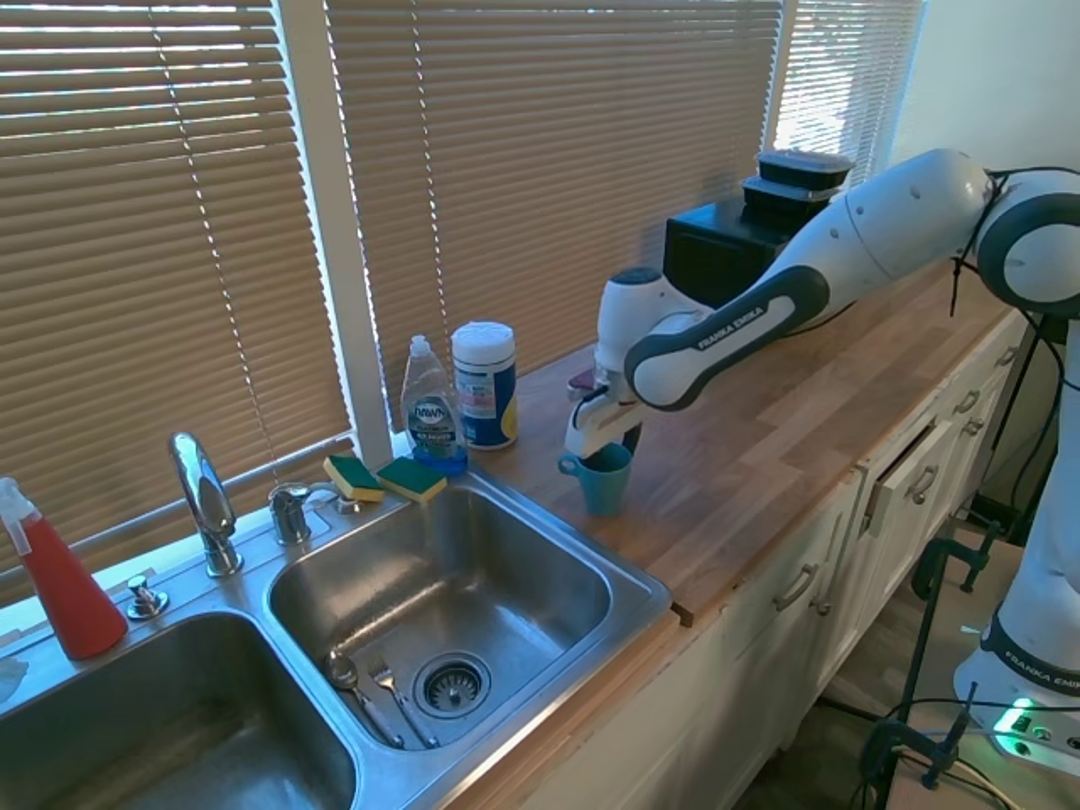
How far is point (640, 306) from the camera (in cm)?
88.2
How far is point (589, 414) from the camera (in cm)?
93.9
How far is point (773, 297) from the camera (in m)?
0.730
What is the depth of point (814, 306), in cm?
72.0
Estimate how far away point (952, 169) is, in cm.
64.6
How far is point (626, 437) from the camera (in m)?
1.083
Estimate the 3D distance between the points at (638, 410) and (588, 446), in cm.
11.8
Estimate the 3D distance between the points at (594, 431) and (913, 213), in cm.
47.0
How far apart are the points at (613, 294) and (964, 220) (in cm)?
39.3
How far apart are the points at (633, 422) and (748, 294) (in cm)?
33.6
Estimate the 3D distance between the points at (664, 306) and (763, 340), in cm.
16.9
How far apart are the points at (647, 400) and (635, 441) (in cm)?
25.8
